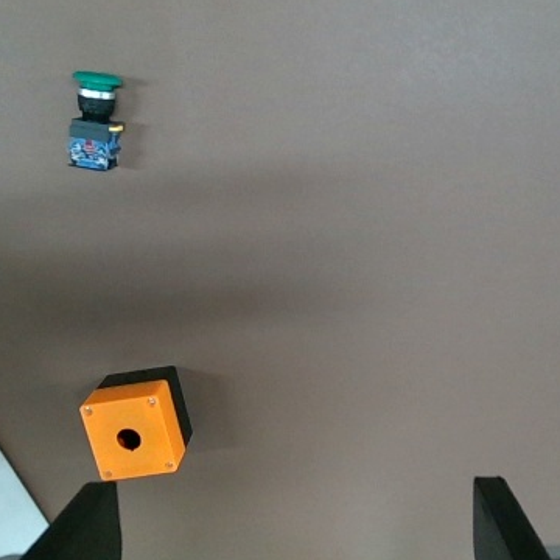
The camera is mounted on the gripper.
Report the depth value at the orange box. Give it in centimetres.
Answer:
About 53.3 centimetres.
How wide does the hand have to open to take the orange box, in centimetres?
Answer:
About 9.0 centimetres.
